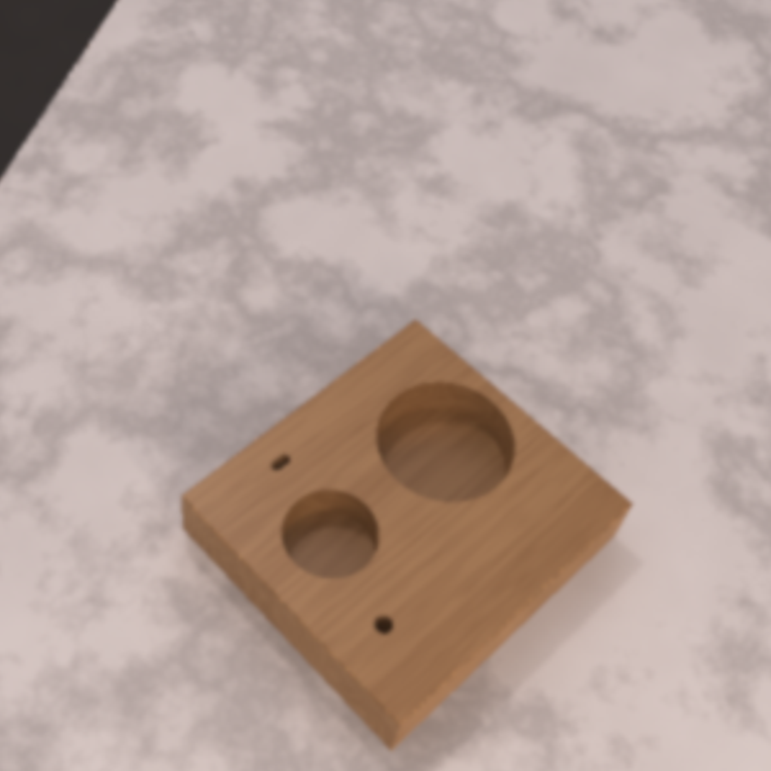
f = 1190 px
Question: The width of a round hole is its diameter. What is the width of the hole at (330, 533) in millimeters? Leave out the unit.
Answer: 33

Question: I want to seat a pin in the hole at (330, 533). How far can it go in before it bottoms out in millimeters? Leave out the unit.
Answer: 16

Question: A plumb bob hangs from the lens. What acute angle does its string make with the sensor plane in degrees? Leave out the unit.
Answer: 56

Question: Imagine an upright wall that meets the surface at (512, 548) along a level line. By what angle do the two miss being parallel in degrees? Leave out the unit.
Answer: 90

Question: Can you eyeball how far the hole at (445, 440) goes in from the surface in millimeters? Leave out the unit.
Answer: 18

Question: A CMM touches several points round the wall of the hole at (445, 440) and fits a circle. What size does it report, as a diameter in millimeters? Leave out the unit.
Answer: 49

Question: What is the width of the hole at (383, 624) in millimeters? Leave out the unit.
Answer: 6

